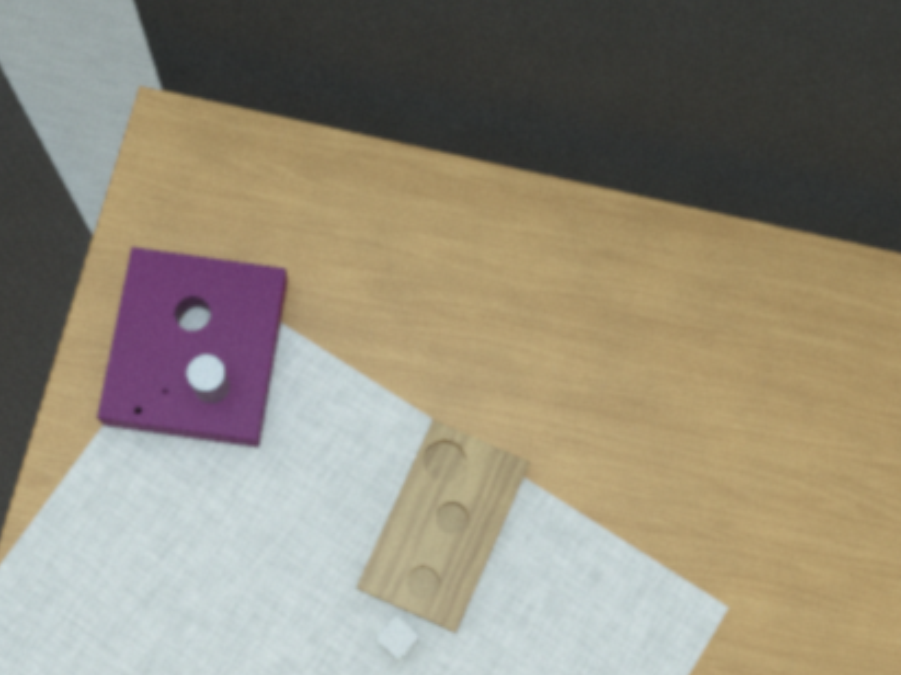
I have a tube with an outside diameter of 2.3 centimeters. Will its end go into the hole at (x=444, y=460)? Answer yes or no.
Yes.

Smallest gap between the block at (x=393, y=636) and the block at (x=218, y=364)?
19.3 centimeters.

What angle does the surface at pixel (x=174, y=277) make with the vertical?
90°.

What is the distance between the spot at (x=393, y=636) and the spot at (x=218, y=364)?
27.2 centimeters.

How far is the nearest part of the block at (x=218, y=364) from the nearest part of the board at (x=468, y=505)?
13.0 centimeters.

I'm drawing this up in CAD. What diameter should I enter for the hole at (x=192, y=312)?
3.2 centimeters.

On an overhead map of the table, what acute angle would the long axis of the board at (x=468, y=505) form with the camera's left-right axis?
67°.

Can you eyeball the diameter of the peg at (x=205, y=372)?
3.1 centimeters.

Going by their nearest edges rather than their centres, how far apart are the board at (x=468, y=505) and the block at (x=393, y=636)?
0.9 centimeters.

